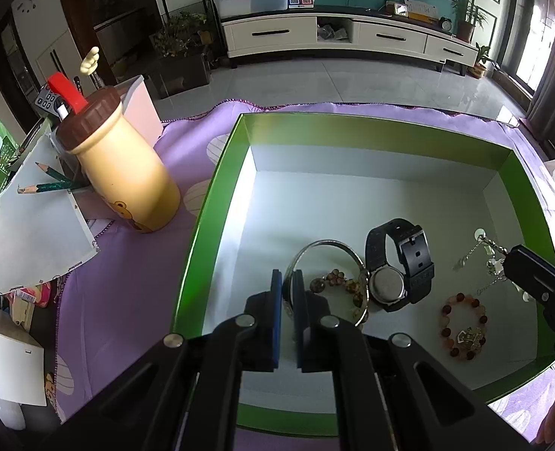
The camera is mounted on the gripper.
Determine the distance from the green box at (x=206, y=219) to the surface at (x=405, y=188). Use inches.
7.4
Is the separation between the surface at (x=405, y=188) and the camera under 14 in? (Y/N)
Y
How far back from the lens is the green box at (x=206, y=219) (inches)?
5.3
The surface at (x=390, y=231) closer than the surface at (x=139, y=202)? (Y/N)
Y
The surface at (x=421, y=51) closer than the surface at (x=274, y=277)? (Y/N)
N
